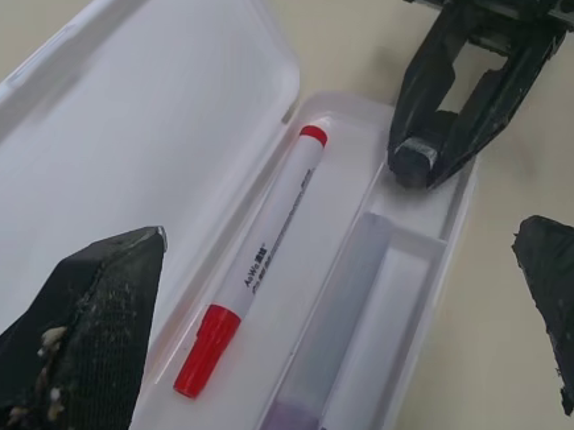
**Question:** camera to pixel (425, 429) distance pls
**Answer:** 18.0 cm

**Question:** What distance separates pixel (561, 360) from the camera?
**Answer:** 8.6 cm

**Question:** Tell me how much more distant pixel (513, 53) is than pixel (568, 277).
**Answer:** 11.8 cm

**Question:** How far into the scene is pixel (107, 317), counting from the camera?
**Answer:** 7.5 cm

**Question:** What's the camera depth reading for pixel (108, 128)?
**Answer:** 17.3 cm

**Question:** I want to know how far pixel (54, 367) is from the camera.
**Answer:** 6.1 cm

